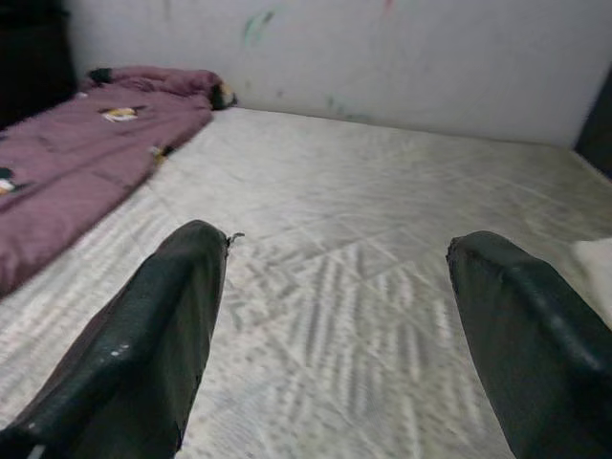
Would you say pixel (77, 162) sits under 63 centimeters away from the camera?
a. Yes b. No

b

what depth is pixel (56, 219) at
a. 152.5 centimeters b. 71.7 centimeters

b

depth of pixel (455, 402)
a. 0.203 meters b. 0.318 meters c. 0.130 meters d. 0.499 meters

d

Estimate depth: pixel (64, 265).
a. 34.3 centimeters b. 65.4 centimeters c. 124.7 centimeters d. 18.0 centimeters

b

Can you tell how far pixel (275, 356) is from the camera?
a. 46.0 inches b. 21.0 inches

b

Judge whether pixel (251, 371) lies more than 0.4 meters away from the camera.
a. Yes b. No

a

